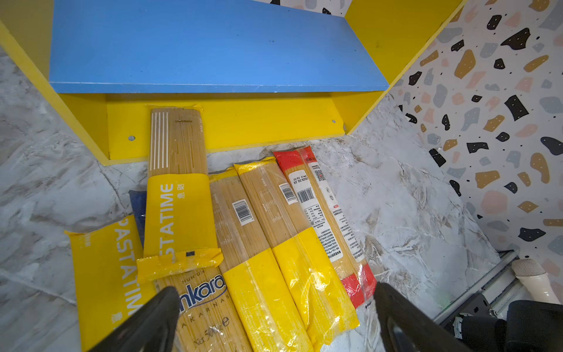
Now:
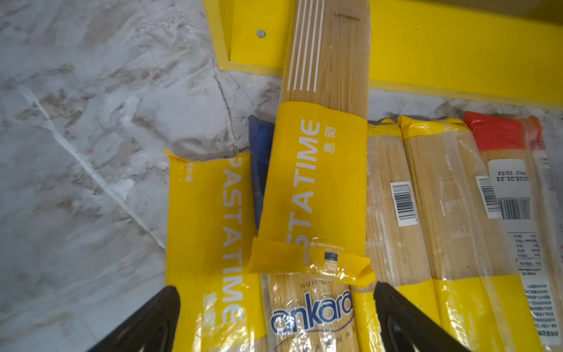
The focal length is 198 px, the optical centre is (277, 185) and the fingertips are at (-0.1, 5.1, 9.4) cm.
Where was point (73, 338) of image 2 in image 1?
out of view
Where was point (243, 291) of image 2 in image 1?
[143, 302]
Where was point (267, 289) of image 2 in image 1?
[159, 293]
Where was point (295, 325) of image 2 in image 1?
[182, 306]
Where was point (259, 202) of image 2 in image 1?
[143, 240]
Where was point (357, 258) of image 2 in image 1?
[208, 250]
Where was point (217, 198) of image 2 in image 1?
[112, 249]
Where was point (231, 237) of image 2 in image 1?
[128, 271]
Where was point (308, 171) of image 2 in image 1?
[168, 212]
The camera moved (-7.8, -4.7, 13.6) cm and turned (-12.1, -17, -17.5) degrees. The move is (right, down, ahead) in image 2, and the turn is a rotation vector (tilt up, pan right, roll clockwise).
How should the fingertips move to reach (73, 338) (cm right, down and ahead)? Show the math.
In image 1: out of view, so can't triangulate
Depth ~ 16.1 cm
Right of the camera ~ -16.8 cm
Down from the camera ~ 11.6 cm
Offset = (right, down, depth) - fingertips = (-16.8, 11.6, 16.1) - (-0.1, 5.1, 9.4) = (-16.7, 6.5, 6.7) cm
Is that point where the fingertips would close? no
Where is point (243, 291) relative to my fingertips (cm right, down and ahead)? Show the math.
In image 1: (143, 302)
Lens distortion: small
Without the rotation = (143, 302) rotated by (12.1, 17, 17.5) degrees = (205, 212)
Disparity in y = 212 - 291 = -79 px
Pixels from centre = 212 - 185 = 27 px
Depth = (focal length * move down - pixels from centre * move ahead) / disparity = (198 * (-4.7) - 27 * 13.6) / (-79) = (-930.6 - 367.2) / (-79) = -1297.8 / (-79) = 16.4 cm
Right of the camera ~ -2.9 cm
Down from the camera ~ 8.2 cm
Offset = (right, down, depth) - fingertips = (-2.9, 8.2, 16.4) - (-0.1, 5.1, 9.4) = (-2.8, 3.1, 7.0) cm
Is that point where the fingertips would close? no
